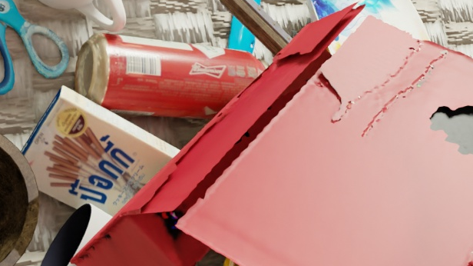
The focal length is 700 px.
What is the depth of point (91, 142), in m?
0.567
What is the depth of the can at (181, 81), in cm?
62.3
